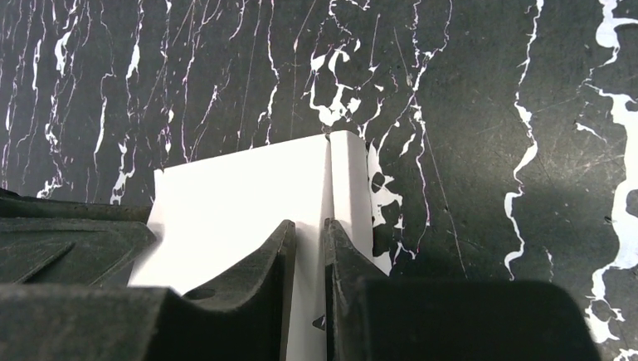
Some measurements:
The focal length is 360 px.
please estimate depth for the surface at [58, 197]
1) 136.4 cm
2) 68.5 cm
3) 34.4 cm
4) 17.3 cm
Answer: 3) 34.4 cm
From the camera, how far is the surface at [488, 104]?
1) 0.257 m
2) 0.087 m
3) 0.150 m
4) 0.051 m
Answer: 3) 0.150 m
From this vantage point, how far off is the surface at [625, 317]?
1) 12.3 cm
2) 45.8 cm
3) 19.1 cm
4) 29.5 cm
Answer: 1) 12.3 cm
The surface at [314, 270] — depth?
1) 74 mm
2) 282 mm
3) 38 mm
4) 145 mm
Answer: 4) 145 mm
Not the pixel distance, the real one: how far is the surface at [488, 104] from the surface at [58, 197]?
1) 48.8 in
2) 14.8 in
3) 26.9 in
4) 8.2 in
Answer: 2) 14.8 in
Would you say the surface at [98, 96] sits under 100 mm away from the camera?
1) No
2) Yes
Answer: 1) No
